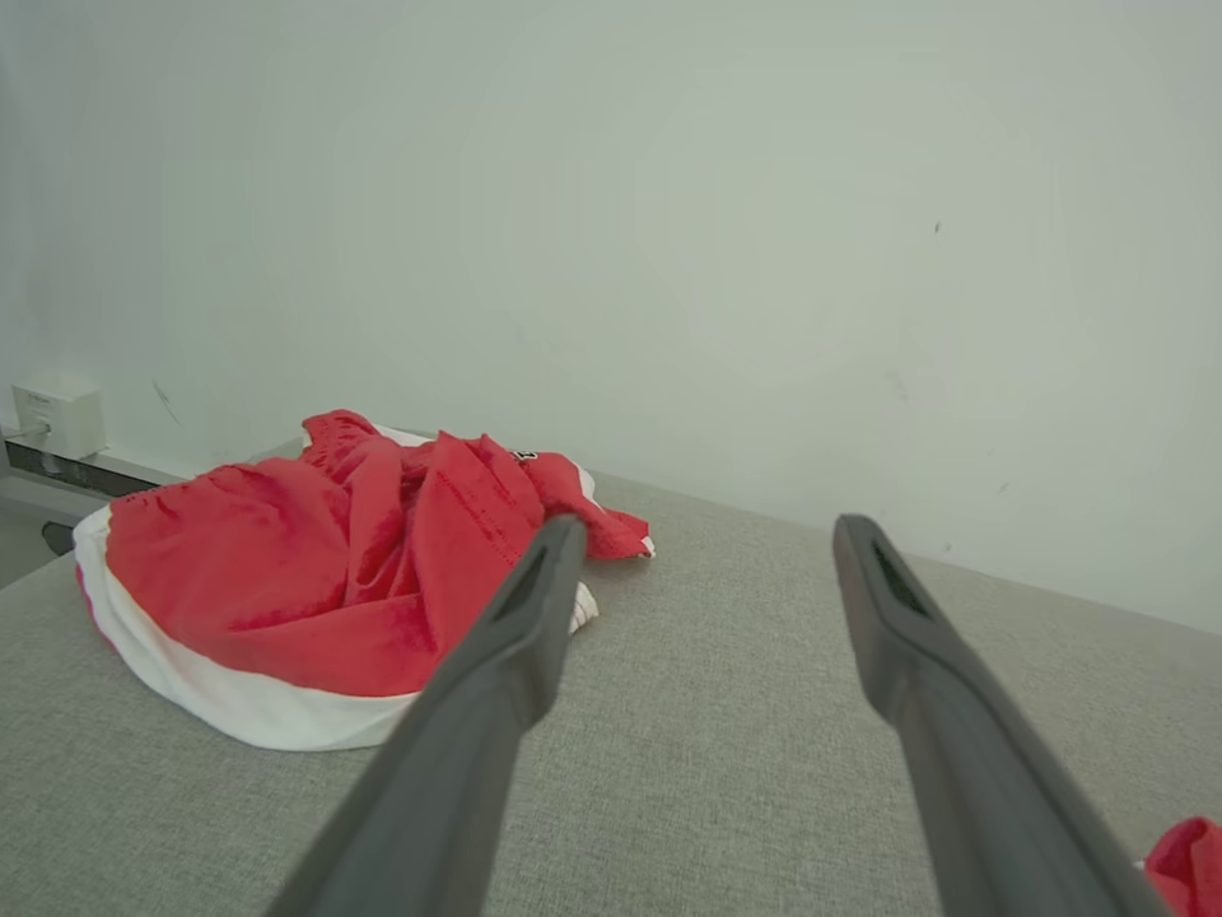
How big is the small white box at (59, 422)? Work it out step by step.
Physical size ≈ 11.0 cm
Edges: (55, 371), (63, 456)
Size in pixels = √((63 - 55)² + (456 - 371)²) = 85 px
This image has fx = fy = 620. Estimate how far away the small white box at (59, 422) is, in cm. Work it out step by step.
Depth = focal length × physical size / size in pixels = 620 × 11.0 / 85 = 80.2 cm
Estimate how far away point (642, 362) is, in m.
0.70
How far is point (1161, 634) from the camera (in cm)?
44.9
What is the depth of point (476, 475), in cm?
27.5
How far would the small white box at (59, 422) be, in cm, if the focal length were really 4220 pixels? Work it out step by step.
Depth = focal length × physical size / size in pixels = 4220 × 11.0 / 85 = 546.1 cm
